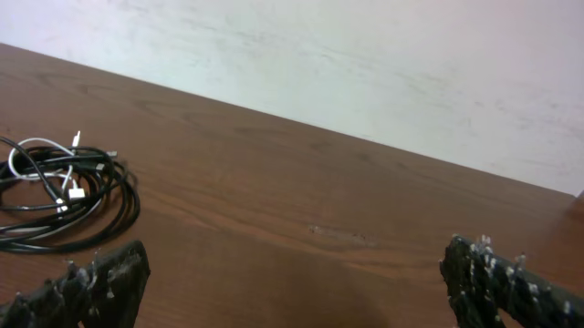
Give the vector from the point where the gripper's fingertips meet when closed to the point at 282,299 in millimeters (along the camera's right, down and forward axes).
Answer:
(-6, 91, 176)

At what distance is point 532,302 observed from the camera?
0.06 metres

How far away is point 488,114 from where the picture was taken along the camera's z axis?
22.06 inches

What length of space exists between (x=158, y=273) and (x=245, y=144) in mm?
271

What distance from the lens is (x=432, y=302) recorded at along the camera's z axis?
0.30 m

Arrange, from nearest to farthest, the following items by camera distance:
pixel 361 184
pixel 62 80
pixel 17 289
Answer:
pixel 17 289 < pixel 361 184 < pixel 62 80

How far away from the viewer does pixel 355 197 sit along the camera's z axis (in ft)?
1.43

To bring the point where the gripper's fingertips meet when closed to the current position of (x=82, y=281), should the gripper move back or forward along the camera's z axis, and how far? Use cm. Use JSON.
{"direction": "back", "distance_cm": 2.7}

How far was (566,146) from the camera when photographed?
0.57 metres

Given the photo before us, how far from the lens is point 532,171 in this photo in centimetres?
60.2

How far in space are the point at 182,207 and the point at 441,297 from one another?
0.30 metres

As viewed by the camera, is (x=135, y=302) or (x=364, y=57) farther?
(x=364, y=57)

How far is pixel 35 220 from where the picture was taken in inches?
10.67

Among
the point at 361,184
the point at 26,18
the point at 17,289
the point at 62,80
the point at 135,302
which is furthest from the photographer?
the point at 26,18

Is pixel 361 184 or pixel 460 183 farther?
pixel 460 183

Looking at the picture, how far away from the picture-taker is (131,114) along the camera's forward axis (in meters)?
0.50

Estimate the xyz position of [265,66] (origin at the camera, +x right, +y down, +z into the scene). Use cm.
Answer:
(-4.7, -18.9, 58.0)

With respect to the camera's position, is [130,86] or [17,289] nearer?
[17,289]

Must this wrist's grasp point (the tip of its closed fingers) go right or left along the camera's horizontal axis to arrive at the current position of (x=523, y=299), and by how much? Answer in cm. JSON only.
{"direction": "right", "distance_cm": 5.1}

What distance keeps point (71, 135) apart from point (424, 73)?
587mm

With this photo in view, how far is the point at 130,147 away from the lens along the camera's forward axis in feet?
1.38

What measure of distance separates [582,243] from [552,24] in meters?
0.35

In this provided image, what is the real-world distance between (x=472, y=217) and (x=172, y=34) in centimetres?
62.6

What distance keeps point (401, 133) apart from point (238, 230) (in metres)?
0.42

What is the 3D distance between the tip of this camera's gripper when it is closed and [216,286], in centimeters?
20.1

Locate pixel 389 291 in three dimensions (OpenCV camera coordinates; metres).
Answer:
(0.103, 0.133, 0.304)

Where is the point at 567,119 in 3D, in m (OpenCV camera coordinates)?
(0.516, -0.080, 0.545)
